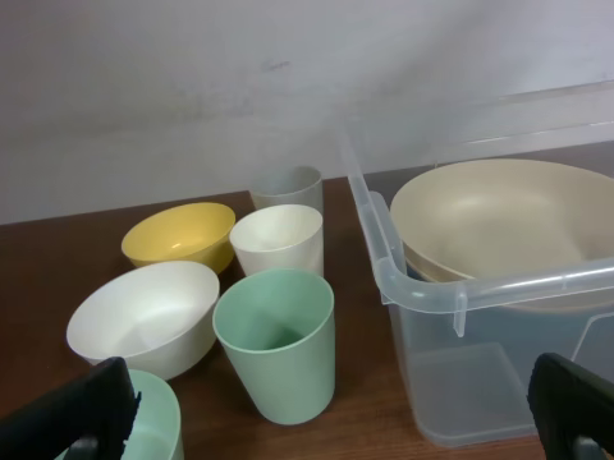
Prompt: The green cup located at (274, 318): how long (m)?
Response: 0.098

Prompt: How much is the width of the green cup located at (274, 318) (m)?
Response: 0.064

